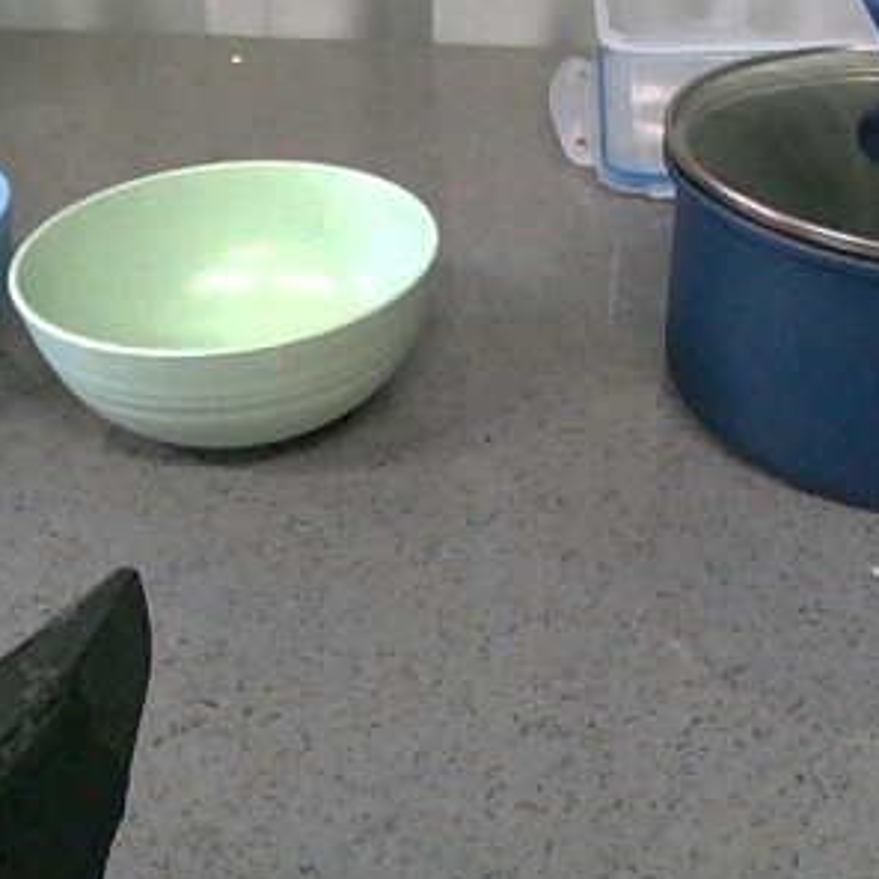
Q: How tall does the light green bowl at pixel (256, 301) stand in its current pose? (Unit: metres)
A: 0.056
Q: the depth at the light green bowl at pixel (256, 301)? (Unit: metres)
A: 0.437
